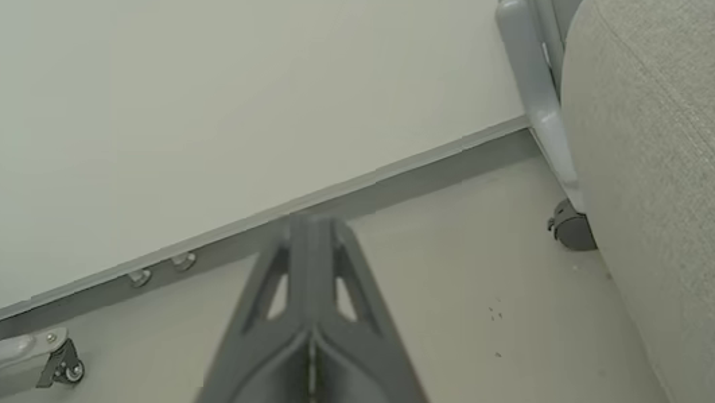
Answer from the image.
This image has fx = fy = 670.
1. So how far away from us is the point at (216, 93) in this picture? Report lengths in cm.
84.2
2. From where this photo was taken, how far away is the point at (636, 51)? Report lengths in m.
0.429
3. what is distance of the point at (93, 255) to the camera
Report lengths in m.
0.986
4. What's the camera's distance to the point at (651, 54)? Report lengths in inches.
16.3
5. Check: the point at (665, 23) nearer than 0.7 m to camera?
yes
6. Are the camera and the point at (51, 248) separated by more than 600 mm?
yes
